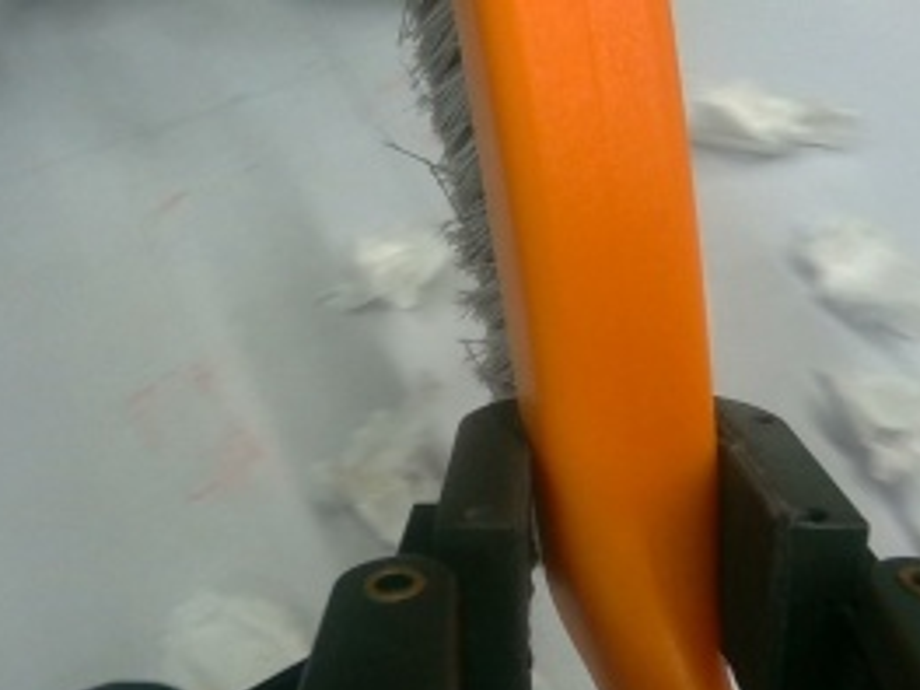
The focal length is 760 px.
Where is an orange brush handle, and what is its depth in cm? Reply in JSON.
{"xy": [571, 61], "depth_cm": 8.0}
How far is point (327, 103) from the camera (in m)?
0.300
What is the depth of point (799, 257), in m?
0.269
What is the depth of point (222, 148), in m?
0.288
